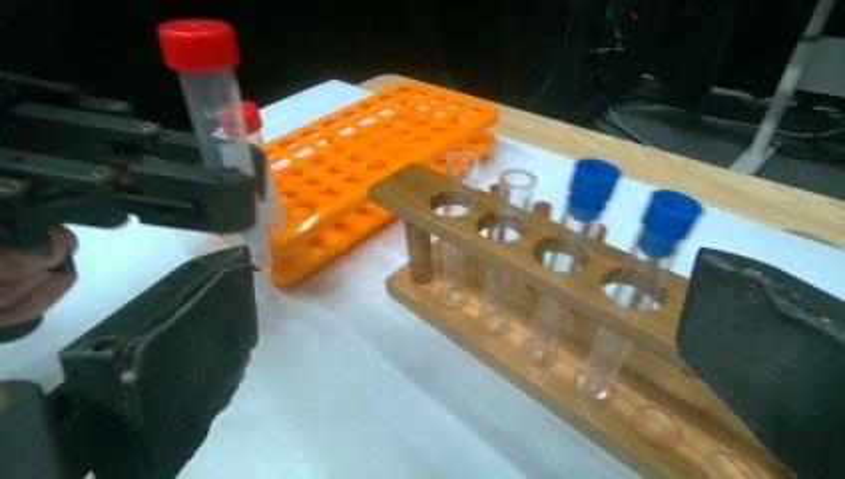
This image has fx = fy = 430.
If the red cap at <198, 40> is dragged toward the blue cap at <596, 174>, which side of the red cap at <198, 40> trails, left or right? left
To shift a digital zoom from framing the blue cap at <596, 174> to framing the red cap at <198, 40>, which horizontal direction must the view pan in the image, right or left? left
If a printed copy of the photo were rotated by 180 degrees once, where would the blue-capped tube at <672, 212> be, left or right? left
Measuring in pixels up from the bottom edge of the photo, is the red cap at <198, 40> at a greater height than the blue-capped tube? yes
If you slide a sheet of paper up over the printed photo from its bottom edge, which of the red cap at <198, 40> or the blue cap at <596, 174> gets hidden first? the blue cap
